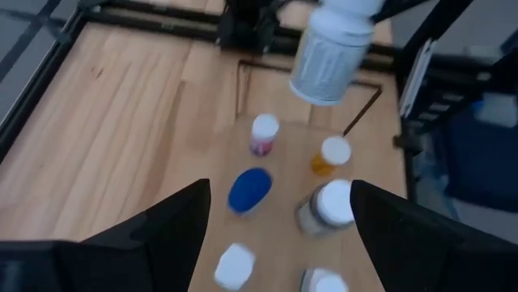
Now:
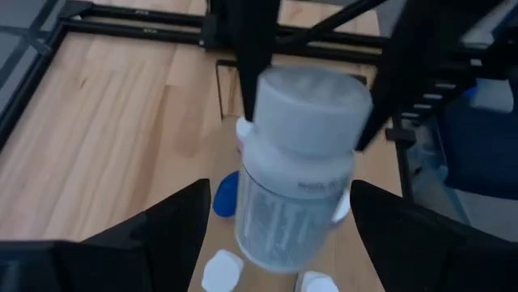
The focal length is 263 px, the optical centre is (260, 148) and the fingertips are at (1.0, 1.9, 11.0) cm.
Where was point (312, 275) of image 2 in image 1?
[320, 272]
